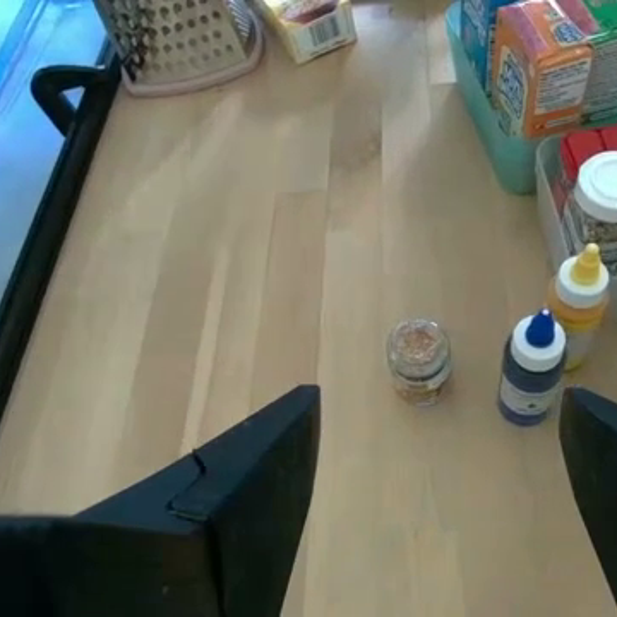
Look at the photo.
If the robot finishes with the white-capped jar at (x=605, y=216) and moves on to the tiny jar at (x=419, y=345), is its sideways motion in the image to the left or right?
Left
Keeping the tiny jar at (x=419, y=345) visible while masking the white-capped jar at (x=605, y=216), from which side of the image should a card slide in: right or left?
Right
In a top-to-bottom list of what's in the photo, would the tiny jar at (x=419, y=345) be placed ahead of the white-capped jar at (x=605, y=216)?
No
A horizontal line sweeps down the photo from the top edge. Which of the blue-capped bottle at (x=532, y=367) or the white-capped jar at (x=605, y=216) does it touch first?
The white-capped jar
